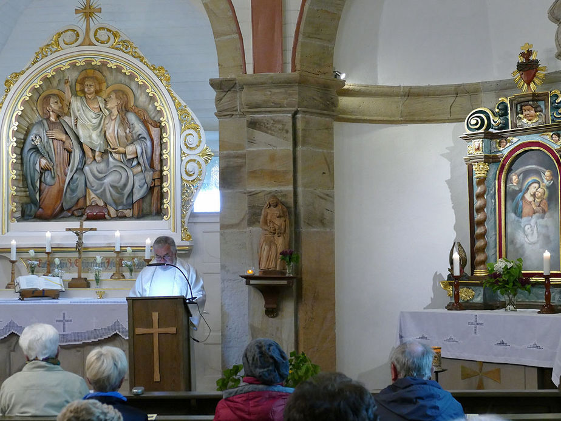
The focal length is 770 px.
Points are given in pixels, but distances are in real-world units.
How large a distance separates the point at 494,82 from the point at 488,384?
3378 millimetres

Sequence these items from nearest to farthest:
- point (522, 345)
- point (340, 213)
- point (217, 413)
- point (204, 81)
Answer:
point (217, 413)
point (522, 345)
point (340, 213)
point (204, 81)

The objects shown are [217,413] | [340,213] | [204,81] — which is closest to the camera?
[217,413]

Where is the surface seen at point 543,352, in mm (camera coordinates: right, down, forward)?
(2342, 1262, 6895)

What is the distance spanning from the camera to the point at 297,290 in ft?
25.6

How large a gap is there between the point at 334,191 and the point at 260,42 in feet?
5.73

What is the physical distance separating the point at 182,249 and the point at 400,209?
2.73 meters

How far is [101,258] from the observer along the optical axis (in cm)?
965

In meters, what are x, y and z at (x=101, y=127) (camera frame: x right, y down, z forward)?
(-2.29, -1.06, 9.88)

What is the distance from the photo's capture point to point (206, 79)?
10.6 m

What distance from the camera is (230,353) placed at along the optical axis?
801 centimetres

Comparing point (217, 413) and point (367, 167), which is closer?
point (217, 413)

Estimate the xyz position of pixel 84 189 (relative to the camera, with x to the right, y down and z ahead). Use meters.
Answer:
(-2.52, -0.27, 9.95)

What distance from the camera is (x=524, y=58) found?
7.98 m

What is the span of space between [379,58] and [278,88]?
5.63 feet

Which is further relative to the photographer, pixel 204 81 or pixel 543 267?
pixel 204 81

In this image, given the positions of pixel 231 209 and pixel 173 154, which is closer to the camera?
pixel 231 209

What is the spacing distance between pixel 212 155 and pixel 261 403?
257 inches

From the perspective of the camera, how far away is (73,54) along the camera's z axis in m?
9.60

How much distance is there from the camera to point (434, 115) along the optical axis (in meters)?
8.88

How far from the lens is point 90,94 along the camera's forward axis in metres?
9.80

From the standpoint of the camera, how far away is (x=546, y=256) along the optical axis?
23.7 ft

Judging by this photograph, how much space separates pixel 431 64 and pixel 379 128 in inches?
38.0
